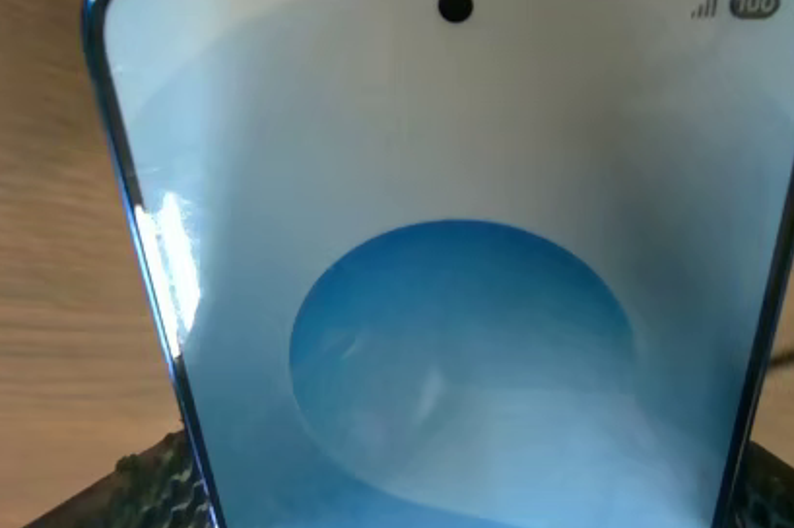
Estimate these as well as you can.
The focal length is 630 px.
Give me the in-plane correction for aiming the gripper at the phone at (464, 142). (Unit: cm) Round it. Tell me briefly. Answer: 0 centimeters to the left and 5 centimeters up.
